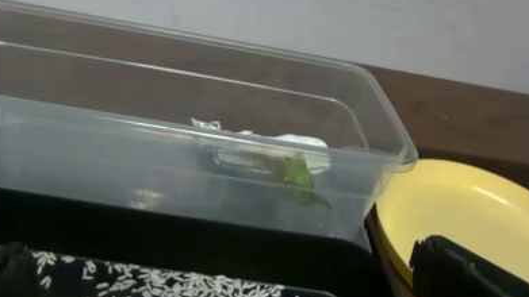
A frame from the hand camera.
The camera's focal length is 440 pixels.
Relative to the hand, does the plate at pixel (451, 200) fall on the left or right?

Right

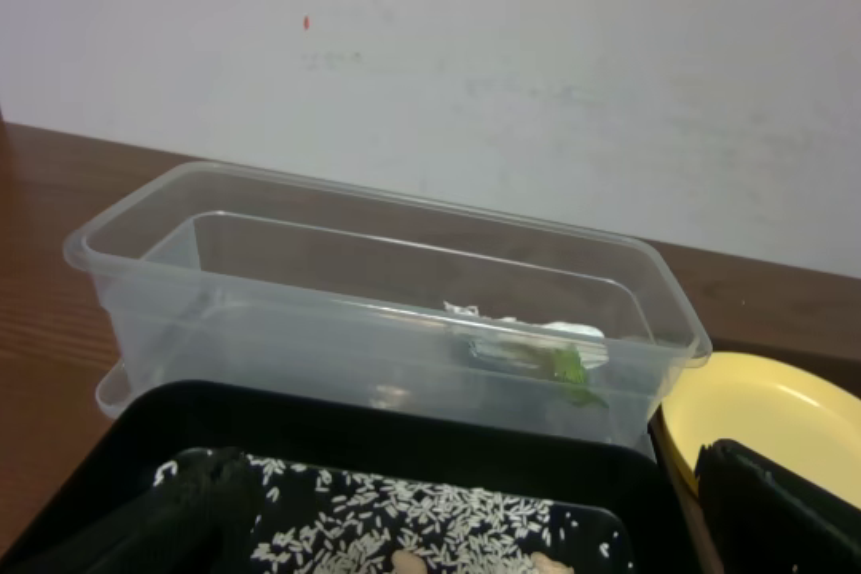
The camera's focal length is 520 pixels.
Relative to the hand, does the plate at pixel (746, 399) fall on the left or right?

Right

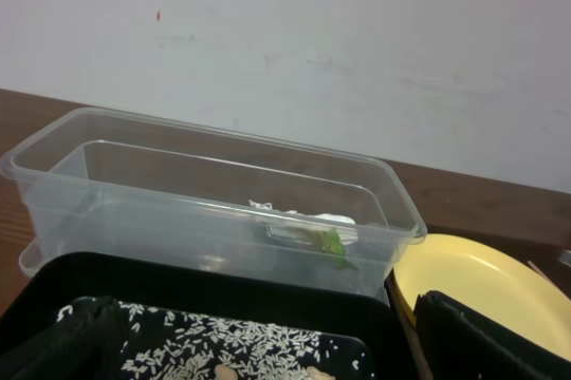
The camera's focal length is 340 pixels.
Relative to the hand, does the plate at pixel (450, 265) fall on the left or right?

Right

